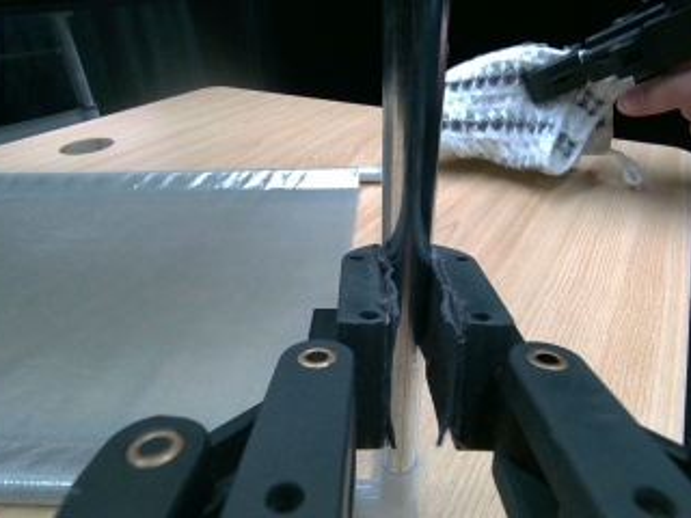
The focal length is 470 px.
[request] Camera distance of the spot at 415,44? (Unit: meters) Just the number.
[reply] 0.075
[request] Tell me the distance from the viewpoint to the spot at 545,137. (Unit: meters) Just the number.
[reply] 0.329
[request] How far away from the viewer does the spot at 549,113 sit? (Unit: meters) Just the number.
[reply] 0.327
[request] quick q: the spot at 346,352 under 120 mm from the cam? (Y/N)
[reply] Y
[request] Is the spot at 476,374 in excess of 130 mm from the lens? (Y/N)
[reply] N
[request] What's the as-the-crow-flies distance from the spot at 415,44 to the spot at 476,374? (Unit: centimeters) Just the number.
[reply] 5.5
